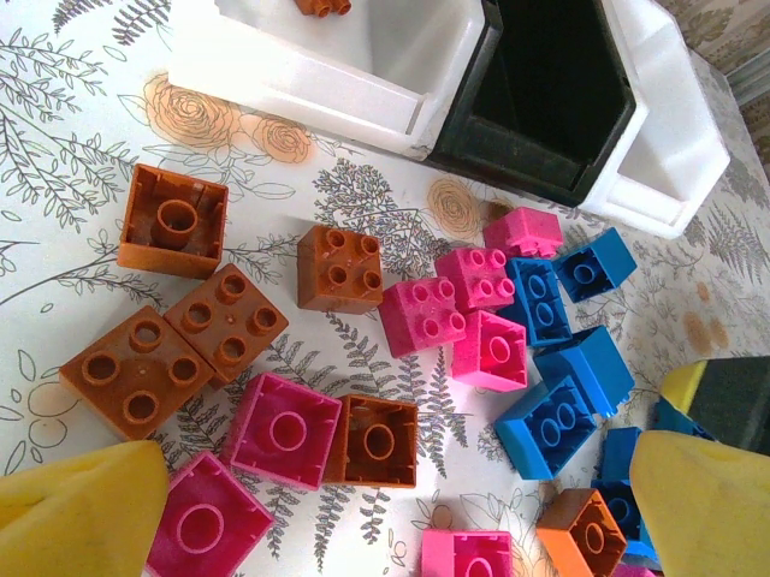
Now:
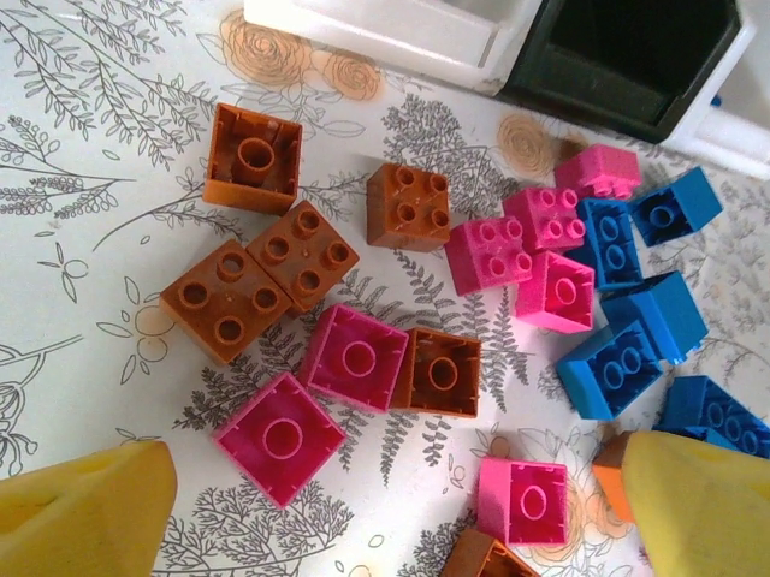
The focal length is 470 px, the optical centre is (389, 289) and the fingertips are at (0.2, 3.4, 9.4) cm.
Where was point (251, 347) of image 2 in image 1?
[168, 424]
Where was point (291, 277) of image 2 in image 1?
[214, 345]
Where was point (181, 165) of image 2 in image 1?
[93, 227]
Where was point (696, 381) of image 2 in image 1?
[627, 432]
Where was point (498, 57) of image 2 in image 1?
[424, 125]
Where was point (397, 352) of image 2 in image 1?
[330, 422]
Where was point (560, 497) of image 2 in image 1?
[505, 566]
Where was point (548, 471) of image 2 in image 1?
[492, 540]
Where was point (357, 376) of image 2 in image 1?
[287, 451]
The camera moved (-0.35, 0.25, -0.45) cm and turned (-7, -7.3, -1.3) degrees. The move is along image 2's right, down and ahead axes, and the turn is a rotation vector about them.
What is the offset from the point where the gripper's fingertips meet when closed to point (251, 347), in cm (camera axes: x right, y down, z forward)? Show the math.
In image 1: (168, 424)
Lens distortion: small, but there's too little parallax to triangulate reliably
Estimated depth ≈ 17.7 cm
Right of the camera = (x − centre x) × depth ÷ focal length = (251 − 389) × 17.7 ÷ 470 = -5.2 cm
Down from the camera = (y − centre y) × depth ÷ focal length = (347 − 289) × 17.7 ÷ 470 = 2.2 cm
Offset = (right, down, depth) − fingertips = (-5.2, 2.2, 17.7) − (0.2, 3.4, 9.4) = (-5.4, -1.2, 8.3) cm
If I closed now, would that point be between the fingertips? no
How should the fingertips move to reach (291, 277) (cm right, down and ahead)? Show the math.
In image 1: (214, 345)
Lens distortion: small, but there's too little parallax to triangulate reliably
Estimated depth ≈ 16.9 cm
Right of the camera = (x − centre x) × depth ÷ focal length = (291 − 389) × 16.9 ÷ 470 = -3.5 cm
Down from the camera = (y − centre y) × depth ÷ focal length = (277 − 289) × 16.9 ÷ 470 = -0.4 cm
Offset = (right, down, depth) − fingertips = (-3.5, -0.4, 16.9) − (0.2, 3.4, 9.4) = (-3.7, -3.8, 7.5) cm
If I closed now, would that point be between the fingertips? no
